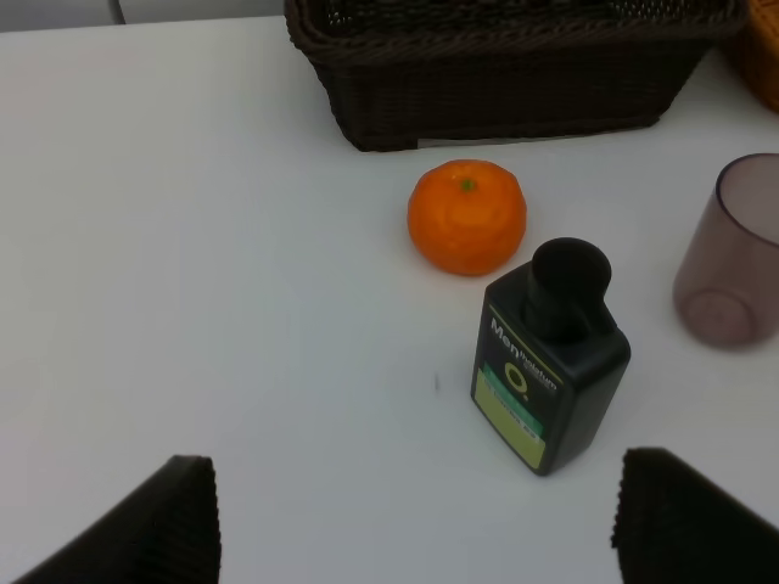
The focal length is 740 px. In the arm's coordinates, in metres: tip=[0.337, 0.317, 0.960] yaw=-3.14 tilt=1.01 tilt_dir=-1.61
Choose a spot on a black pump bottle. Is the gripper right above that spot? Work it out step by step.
Black pump bottle: at (548, 366)
Where the gripper would land: below the picture
Error right in the picture ~ 0.074 m
Error up in the picture ~ 0.110 m
Picture right, in the arm's axes = (cos(yaw), sin(yaw)) = (cos(-3.14), sin(-3.14)) = (-1.000, -0.002)
Picture up, in the arm's axes = (-sin(yaw), cos(yaw)) = (0.002, -1.000)
Move = error right * picture right + error up * picture up = 0.074 * (-1.000, -0.002) + 0.110 * (0.002, -1.000) = (-0.074, -0.110) m
Target = tip + move = (0.337, 0.317) + (-0.074, -0.110) = (0.263, 0.207) m
Distance to move = sqrt((-0.074)**2 + (-0.110)**2) = 0.133 m
Lined up (within 0.02 m)? 0.133 >= 0.02, so no
